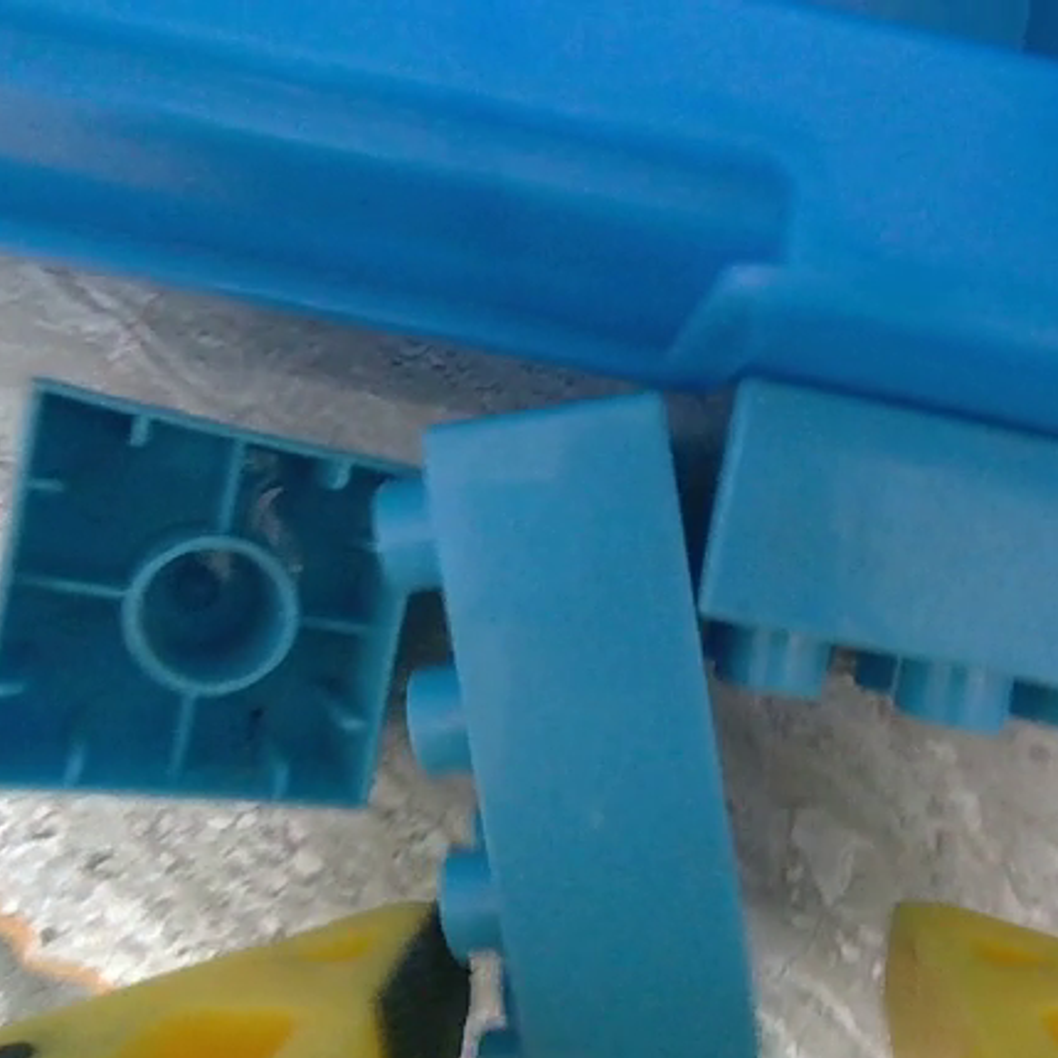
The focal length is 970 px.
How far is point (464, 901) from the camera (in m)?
0.08
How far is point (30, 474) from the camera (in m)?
0.09
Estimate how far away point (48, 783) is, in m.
0.09
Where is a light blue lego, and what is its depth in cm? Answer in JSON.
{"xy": [196, 627], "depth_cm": 10.1}
